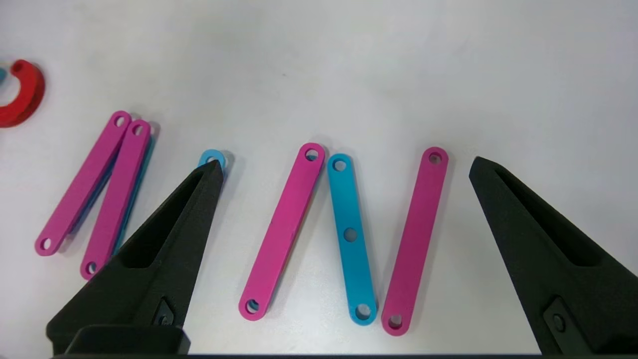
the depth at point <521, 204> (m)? Point <521, 204> sits about 0.10 m away.
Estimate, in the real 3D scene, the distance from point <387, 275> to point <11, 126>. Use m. My estimate is 0.36 m.
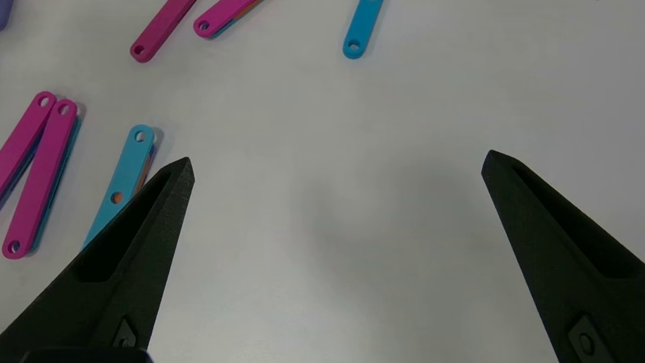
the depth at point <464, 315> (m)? Point <464, 315> sits about 0.25 m away.
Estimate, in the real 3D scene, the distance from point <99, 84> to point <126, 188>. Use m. My estimate is 0.11 m.
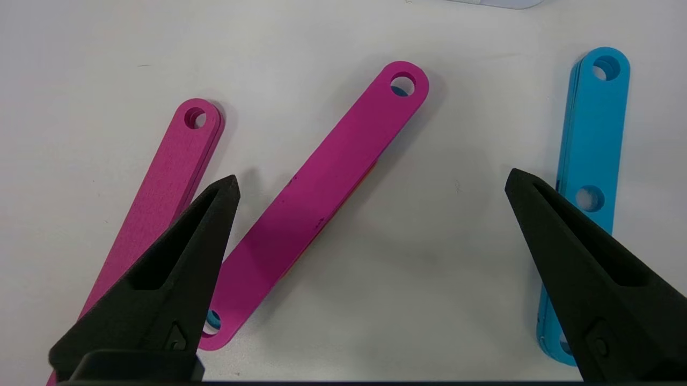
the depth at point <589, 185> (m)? Point <589, 185> sits about 0.13 m away.
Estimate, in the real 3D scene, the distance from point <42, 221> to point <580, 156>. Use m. My estimate is 0.22 m.
